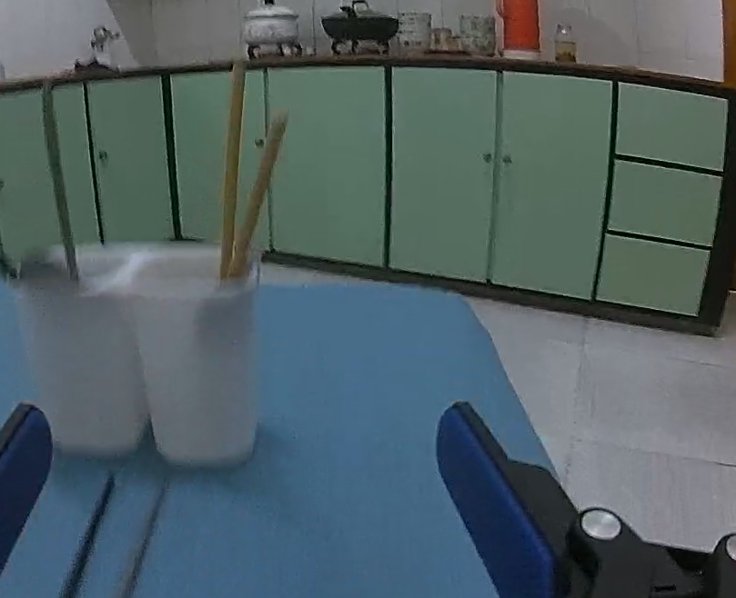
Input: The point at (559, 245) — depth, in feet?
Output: approx. 5.5 feet
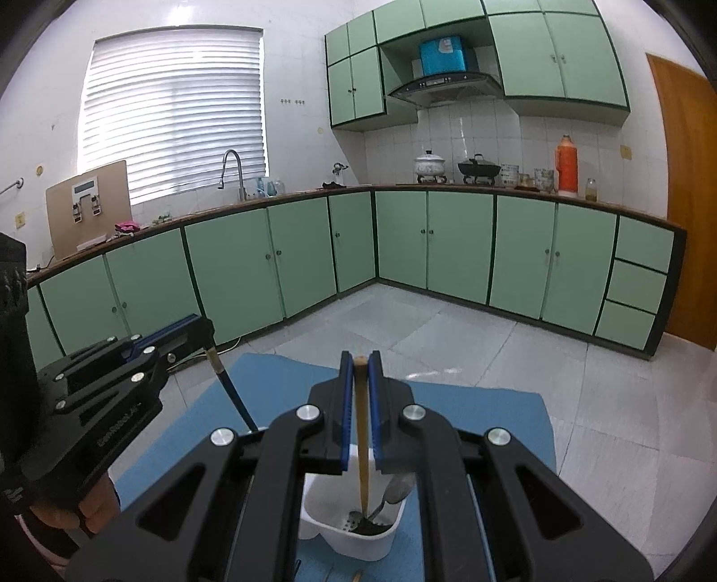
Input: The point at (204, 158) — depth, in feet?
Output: approx. 4.9 feet
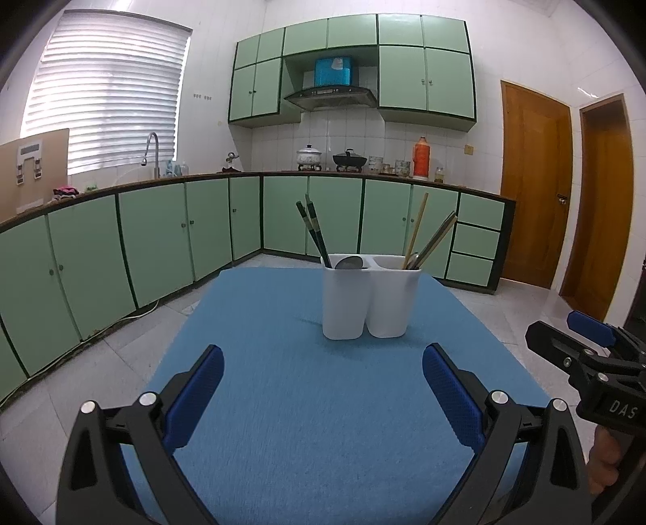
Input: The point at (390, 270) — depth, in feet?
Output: approx. 1.1 feet
